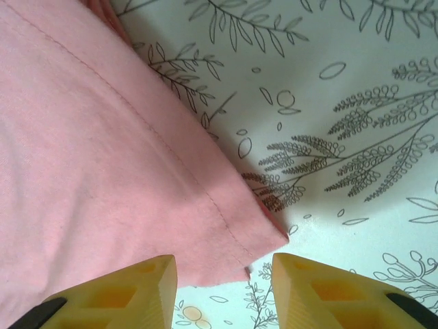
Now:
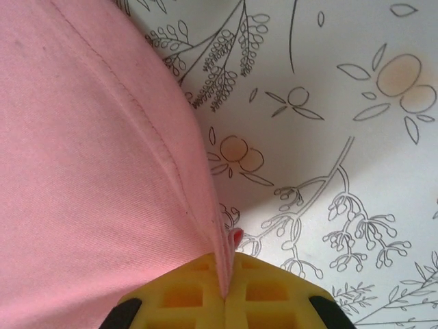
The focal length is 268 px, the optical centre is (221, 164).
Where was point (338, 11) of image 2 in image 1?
out of view
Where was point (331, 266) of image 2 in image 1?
out of view
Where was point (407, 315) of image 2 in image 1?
out of view
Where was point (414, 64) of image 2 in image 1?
out of view
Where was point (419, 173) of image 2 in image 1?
out of view
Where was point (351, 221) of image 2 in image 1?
out of view
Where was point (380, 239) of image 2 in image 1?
out of view
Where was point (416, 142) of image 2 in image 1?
out of view
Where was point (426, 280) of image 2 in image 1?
out of view
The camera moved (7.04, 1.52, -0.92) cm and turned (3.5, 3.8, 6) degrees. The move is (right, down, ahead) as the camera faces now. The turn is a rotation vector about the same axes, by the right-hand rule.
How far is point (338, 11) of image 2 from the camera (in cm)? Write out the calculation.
Same point in image 1: out of view, so can't triangulate
Depth ≈ 7.8 cm
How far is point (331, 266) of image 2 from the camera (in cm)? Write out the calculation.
Same point in image 1: out of view, so can't triangulate
Depth ≈ 11.2 cm
